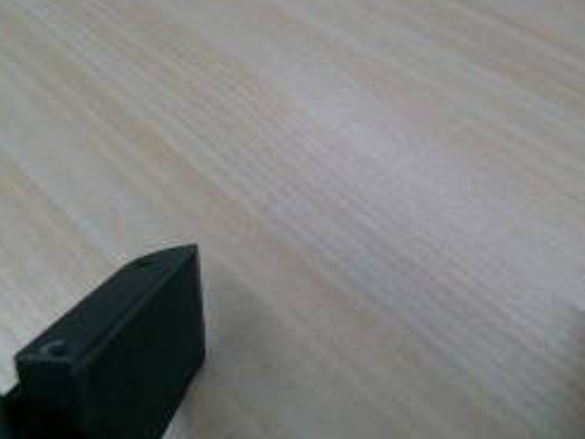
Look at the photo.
Operator: Order the spot at pixel (x=273, y=318) and the spot at pixel (x=244, y=153) by distance to the camera: which is closest?
[a] the spot at pixel (x=244, y=153) [b] the spot at pixel (x=273, y=318)
Robot: b
Operator: Please compare the spot at pixel (x=557, y=120) and the spot at pixel (x=53, y=48) and say which is nearer to the camera.
[a] the spot at pixel (x=557, y=120) [b] the spot at pixel (x=53, y=48)
Robot: a
Operator: Depth to the spot at pixel (x=342, y=156), please.
[a] 0.389 m [b] 0.125 m [c] 0.688 m [d] 0.220 m
Robot: b
